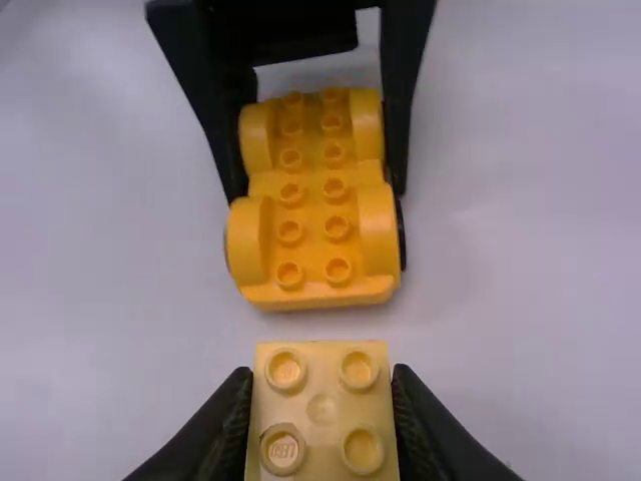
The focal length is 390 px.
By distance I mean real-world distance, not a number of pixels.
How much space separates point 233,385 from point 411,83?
109 millimetres

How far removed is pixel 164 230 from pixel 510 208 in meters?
0.147

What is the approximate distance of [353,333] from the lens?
139 millimetres

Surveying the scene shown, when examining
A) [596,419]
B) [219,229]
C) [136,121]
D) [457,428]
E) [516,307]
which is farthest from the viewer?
[136,121]

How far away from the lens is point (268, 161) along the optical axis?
15.0cm

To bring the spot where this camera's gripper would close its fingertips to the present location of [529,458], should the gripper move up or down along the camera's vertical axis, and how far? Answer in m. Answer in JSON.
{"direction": "down", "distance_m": 0.027}

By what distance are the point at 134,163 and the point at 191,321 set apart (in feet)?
0.320

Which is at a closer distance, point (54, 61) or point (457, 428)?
point (457, 428)

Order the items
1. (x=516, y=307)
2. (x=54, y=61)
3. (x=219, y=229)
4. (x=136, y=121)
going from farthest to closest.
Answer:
1. (x=54, y=61)
2. (x=136, y=121)
3. (x=219, y=229)
4. (x=516, y=307)

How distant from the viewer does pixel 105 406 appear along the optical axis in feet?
0.451

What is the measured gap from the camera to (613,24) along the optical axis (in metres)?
0.204

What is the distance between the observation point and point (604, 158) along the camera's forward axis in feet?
0.533

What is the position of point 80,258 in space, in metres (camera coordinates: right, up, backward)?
(-0.107, -0.006, -0.173)

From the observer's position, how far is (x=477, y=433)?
118mm

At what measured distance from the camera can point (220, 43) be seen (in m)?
0.141

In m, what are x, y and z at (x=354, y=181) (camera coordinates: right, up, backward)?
(0.012, 0.023, -0.141)

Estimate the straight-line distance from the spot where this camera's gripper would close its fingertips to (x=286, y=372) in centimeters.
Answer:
1.1

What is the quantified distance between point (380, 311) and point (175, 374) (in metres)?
0.077

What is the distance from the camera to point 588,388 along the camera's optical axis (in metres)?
0.120

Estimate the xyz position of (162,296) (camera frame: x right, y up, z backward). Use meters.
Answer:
(-0.064, -0.020, -0.157)

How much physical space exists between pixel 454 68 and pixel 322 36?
7.6 cm

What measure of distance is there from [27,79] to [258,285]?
0.799ft

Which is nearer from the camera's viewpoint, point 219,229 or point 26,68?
point 219,229

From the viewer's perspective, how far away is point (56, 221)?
0.186 metres

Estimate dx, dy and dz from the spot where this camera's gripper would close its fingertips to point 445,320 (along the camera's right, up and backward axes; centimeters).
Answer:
(4.2, 0.9, -4.2)

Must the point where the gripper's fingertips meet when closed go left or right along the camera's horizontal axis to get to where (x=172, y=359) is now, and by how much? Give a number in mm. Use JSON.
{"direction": "left", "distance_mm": 55}

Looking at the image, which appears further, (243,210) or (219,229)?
(219,229)
